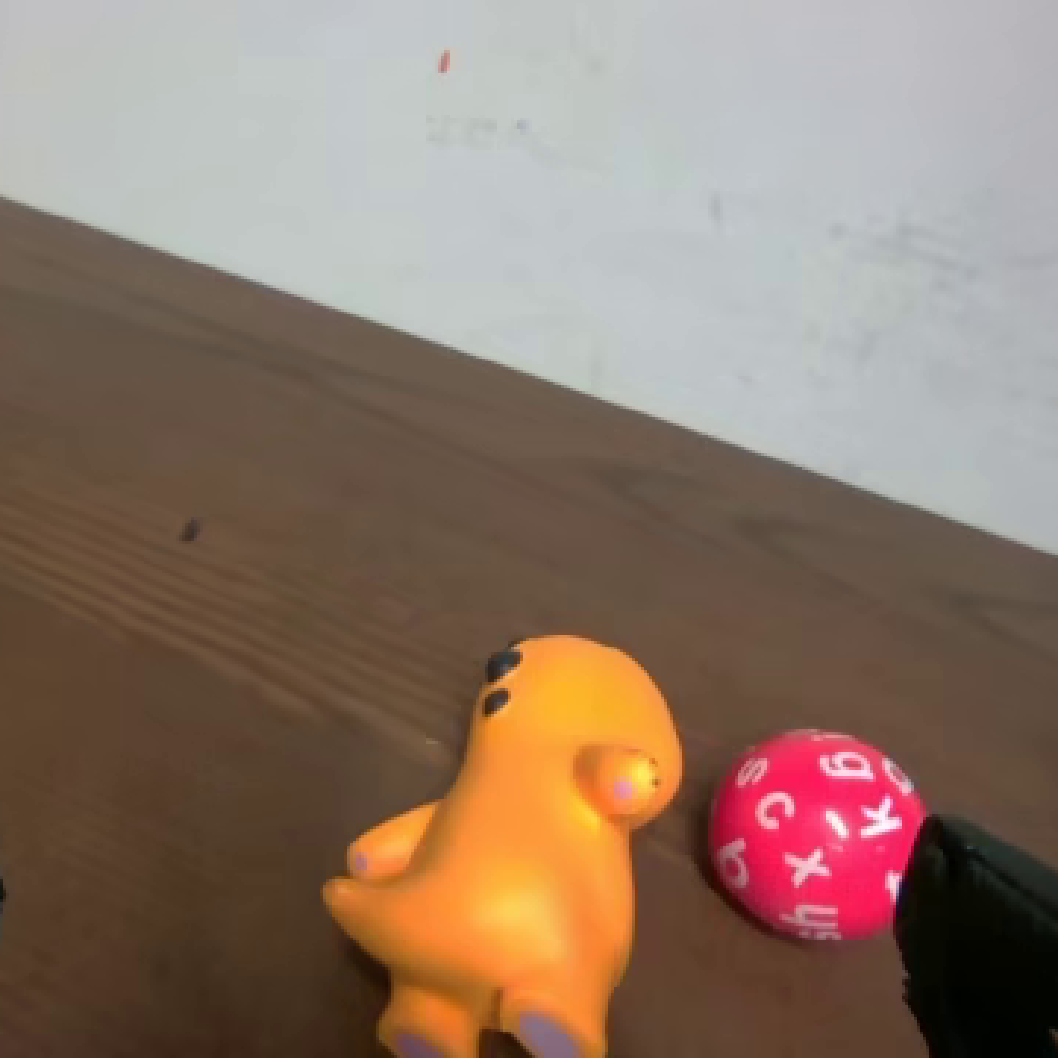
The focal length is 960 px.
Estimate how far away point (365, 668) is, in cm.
36.5
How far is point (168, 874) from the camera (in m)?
0.275
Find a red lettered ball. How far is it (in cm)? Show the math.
Pixel: (815, 839)
Edge pixels: (780, 934), (840, 737)
Size in the image = sqrt((840 - 780)^2 + (934 - 737)^2) = 206 px
True size: about 6.3 cm
Distance = focal length * true size / size in the image = 960 * 6.3 / 206 = 29.4 cm
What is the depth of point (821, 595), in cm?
48.1
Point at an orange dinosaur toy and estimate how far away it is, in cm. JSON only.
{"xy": [530, 856], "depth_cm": 22.9}
